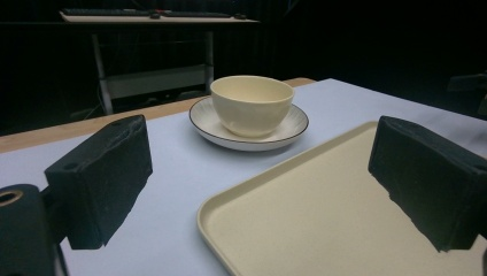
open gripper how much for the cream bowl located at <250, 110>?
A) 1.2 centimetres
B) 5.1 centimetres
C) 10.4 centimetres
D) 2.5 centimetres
C
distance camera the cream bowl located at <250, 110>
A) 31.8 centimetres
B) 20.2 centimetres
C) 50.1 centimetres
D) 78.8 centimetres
A
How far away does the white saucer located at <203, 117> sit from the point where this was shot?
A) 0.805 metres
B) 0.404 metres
B
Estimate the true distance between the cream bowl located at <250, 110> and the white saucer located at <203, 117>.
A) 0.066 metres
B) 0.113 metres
B
